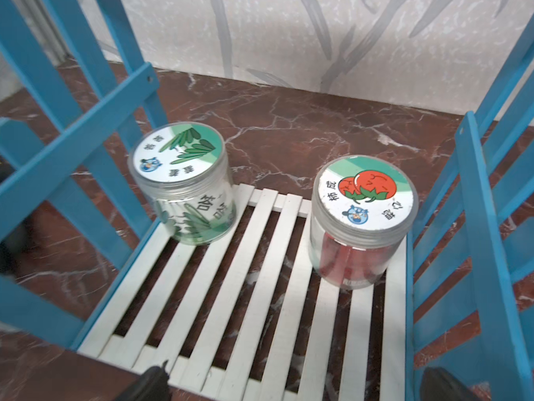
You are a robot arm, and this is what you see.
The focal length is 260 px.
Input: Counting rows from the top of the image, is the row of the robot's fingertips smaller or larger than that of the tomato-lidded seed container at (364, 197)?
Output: larger
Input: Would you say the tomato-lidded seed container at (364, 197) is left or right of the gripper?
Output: right
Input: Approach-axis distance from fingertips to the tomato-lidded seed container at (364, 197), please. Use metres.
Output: 0.135 metres
